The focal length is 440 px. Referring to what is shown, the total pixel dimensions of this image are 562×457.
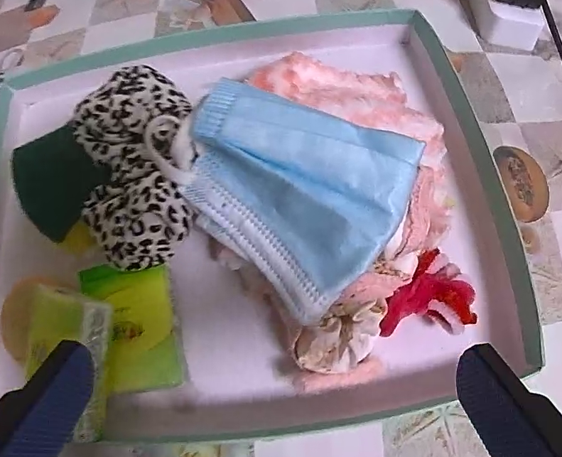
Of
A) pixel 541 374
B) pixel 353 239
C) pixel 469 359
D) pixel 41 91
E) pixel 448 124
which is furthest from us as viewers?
pixel 41 91

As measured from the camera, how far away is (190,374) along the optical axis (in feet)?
0.674

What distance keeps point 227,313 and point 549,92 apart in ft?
0.901

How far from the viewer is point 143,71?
19.6 centimetres

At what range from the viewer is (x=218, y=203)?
0.183 m

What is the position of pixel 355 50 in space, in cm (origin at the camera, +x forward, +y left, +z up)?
(28.1, -5.2, 12.3)

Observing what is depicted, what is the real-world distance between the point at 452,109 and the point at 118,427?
258 mm

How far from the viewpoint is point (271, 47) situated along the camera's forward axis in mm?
276

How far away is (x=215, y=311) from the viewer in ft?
0.712

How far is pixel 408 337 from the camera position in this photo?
20.8cm

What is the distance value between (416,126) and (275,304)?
0.117 m

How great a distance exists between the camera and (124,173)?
196 millimetres

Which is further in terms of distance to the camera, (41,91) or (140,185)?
(41,91)

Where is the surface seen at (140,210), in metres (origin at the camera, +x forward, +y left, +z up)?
(0.184, 0.061, 0.008)

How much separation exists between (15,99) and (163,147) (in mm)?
171

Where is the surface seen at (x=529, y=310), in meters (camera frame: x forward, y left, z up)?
(0.186, -0.121, -0.041)

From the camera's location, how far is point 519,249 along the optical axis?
19.5 cm

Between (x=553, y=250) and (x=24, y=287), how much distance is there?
1.012ft

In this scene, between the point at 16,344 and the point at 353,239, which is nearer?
the point at 353,239

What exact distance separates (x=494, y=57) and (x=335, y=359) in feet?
0.830

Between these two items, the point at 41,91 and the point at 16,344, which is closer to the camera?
the point at 16,344

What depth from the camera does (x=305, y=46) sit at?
27.8 cm

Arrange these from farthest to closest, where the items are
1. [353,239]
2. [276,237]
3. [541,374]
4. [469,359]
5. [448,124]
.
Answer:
[448,124]
[541,374]
[276,237]
[353,239]
[469,359]
